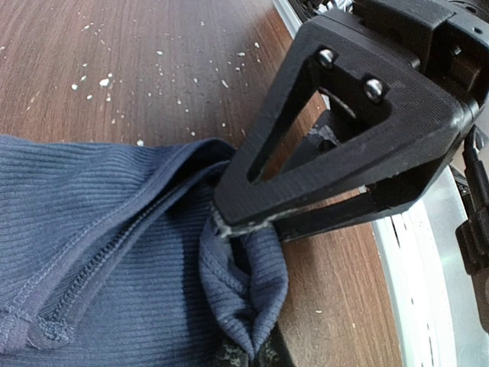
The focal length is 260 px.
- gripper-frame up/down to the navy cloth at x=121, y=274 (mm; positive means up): 32
